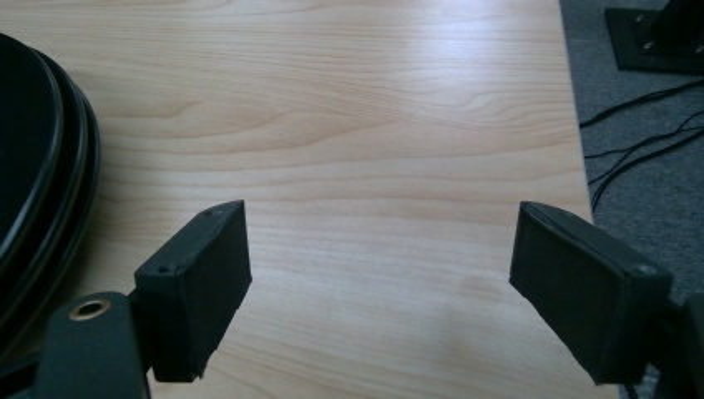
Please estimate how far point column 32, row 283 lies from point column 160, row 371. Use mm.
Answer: 84 millimetres
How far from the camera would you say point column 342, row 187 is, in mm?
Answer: 166 millimetres
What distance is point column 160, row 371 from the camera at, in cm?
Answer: 7 centimetres
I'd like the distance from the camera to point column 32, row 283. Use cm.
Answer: 12 centimetres
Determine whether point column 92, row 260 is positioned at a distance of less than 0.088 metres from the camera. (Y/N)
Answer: N
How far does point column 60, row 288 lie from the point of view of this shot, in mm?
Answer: 150 millimetres
